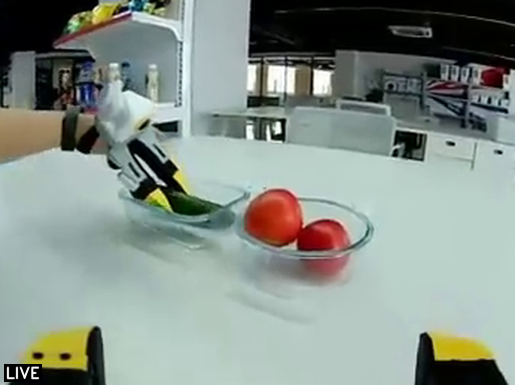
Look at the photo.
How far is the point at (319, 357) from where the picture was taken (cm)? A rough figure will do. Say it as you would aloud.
twenty-five centimetres
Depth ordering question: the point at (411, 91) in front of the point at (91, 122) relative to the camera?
no
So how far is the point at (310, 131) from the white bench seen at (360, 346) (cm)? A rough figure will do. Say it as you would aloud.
one hundred eleven centimetres
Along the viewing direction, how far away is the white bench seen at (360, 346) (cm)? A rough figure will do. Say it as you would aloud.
twenty-six centimetres
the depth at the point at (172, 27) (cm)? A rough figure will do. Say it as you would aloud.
one hundred seventeen centimetres
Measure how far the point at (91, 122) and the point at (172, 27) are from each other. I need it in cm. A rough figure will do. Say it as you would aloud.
ninety-seven centimetres
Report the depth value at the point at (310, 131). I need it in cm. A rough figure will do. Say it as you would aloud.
one hundred twenty-nine centimetres
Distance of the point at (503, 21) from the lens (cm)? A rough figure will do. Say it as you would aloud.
three hundred twenty-three centimetres
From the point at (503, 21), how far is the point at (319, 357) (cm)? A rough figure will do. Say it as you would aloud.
five hundred sixty-two centimetres
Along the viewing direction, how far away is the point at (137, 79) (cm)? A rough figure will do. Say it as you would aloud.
one hundred thirty-six centimetres
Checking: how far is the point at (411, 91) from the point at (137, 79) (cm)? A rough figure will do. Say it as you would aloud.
six hundred ninety-six centimetres
